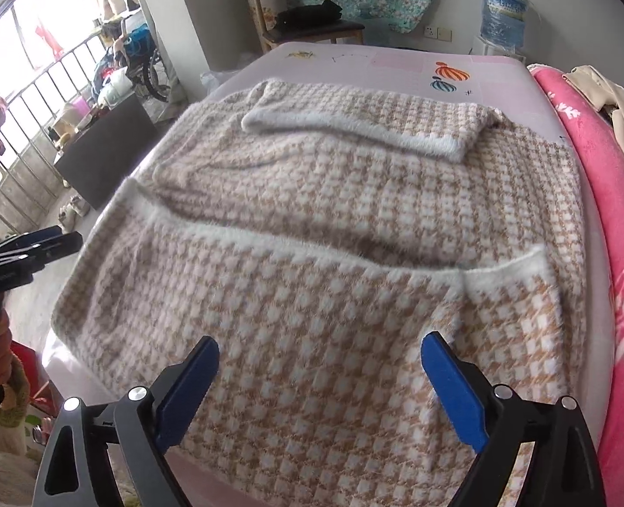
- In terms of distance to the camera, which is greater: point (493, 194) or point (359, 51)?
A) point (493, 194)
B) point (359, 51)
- B
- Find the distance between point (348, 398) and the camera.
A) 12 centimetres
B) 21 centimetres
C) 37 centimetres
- A
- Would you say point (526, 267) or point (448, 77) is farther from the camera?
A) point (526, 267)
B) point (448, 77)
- B
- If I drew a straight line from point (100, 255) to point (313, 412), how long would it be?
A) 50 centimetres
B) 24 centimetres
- B
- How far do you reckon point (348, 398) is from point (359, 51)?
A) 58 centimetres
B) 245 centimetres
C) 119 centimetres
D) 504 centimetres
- A
